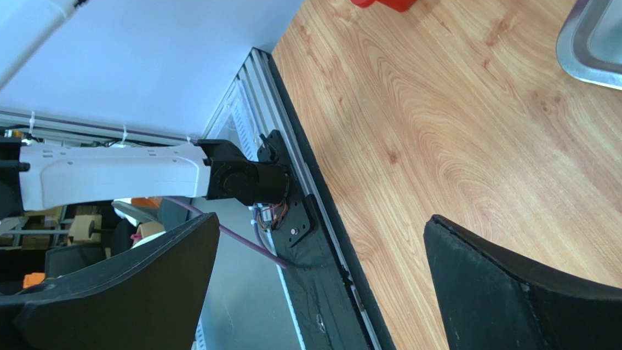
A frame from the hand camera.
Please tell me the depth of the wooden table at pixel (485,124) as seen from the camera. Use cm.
34.2 cm

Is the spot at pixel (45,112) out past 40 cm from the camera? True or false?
True

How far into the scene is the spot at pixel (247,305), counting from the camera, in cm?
64.9 cm

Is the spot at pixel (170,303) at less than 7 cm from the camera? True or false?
False

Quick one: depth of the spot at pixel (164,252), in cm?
10.2 cm

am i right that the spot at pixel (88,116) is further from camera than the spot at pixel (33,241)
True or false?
False

